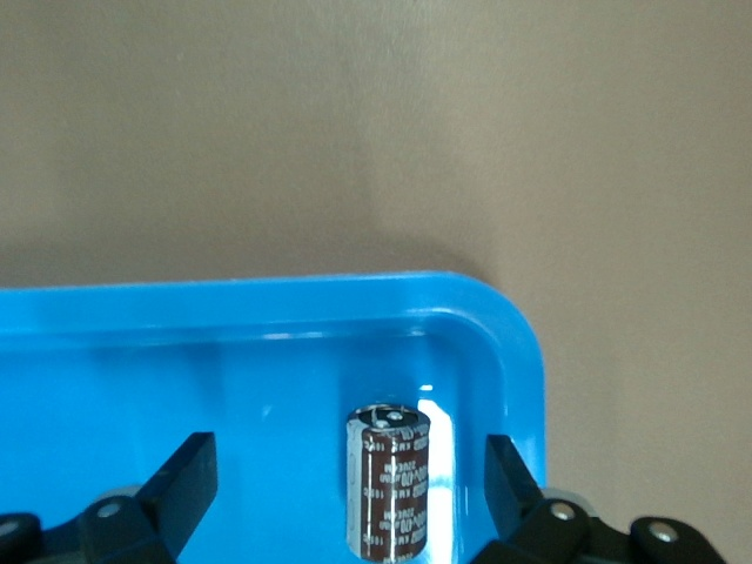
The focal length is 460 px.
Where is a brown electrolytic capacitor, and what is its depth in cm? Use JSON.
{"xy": [389, 483], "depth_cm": 14.9}
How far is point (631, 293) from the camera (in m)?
0.179
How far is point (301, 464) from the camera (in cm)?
17.7
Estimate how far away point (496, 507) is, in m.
0.136
